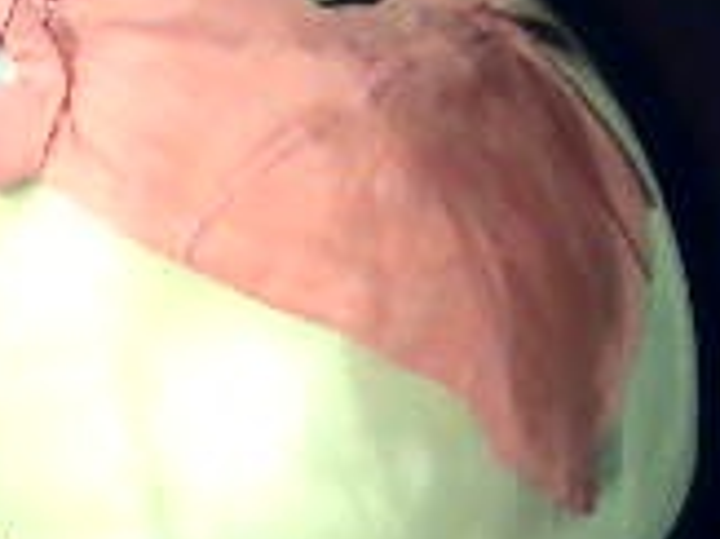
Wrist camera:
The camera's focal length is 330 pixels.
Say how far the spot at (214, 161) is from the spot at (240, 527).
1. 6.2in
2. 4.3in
1

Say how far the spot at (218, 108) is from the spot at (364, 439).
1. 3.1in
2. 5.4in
2

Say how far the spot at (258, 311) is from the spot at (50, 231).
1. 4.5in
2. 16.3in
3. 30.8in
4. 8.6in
1

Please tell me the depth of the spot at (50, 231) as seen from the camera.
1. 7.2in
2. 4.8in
2

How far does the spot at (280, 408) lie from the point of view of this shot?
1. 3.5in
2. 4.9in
2

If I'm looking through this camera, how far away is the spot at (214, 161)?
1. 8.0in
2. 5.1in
2

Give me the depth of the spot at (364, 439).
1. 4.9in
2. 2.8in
1

